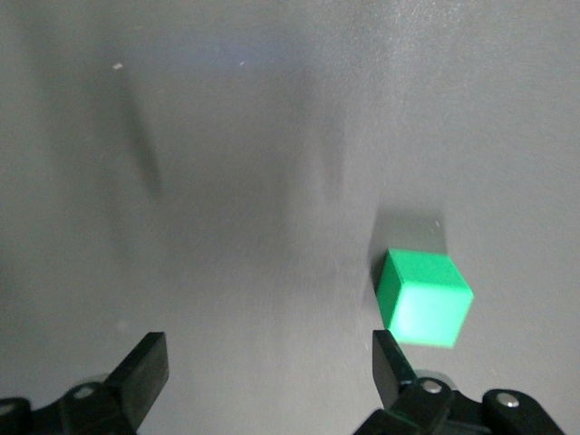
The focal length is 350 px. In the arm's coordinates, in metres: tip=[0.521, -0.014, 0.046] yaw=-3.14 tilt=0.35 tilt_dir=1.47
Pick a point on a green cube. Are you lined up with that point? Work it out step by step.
Green cube: pixel (423, 294)
Going straight down, the gripper lands at: (278, 288)
Error right in the image ~ 0.074 m
Error up in the image ~ 0.021 m
Image right, in the arm's axes = (cos(yaw), sin(yaw)) = (cos(-3.14), sin(-3.14)) = (-1.000, -0.002)
Image up, in the arm's axes = (-sin(yaw), cos(yaw)) = (0.002, -1.000)
Move = error right * image right + error up * image up = 0.074 * (-1.000, -0.002) + 0.021 * (0.002, -1.000) = (-0.074, -0.021) m
Target = tip + move = (0.521, -0.014) + (-0.074, -0.021) = (0.447, -0.035) m
Distance to move = sqrt((-0.074)**2 + (-0.021)**2) = 0.077 m
Lined up (within 0.02 m)? 0.077 >= 0.02, so no
